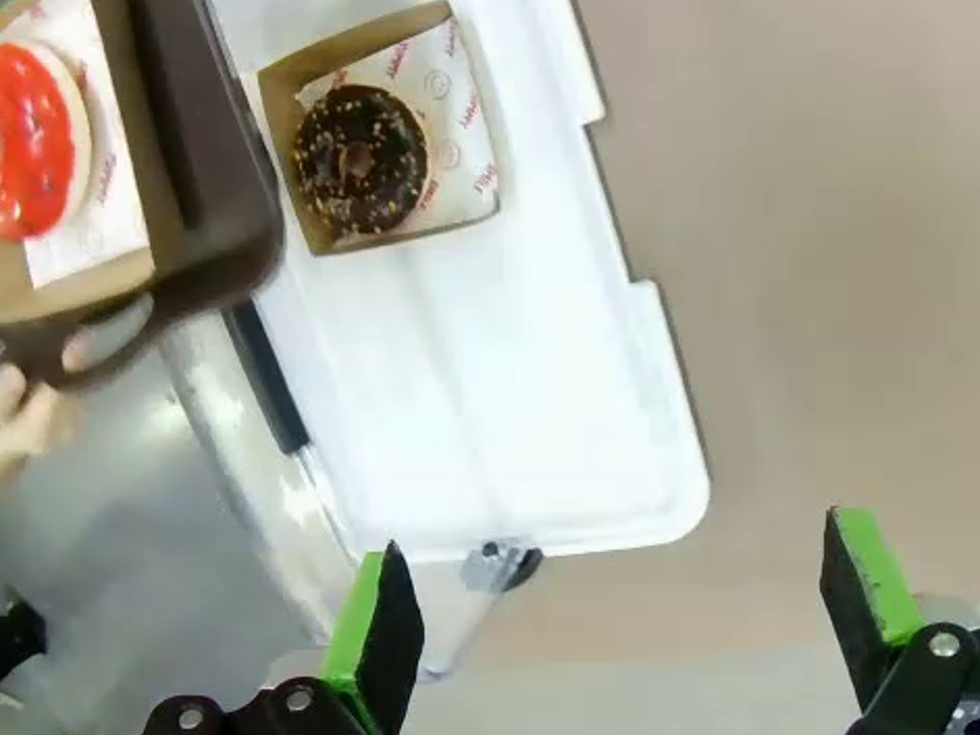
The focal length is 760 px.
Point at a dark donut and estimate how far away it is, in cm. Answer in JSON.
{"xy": [363, 155], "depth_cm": 44.9}
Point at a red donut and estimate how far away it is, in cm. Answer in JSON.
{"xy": [19, 134], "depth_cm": 24.7}
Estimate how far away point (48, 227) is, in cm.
26.7
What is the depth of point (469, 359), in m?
0.501
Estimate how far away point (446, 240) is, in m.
0.474
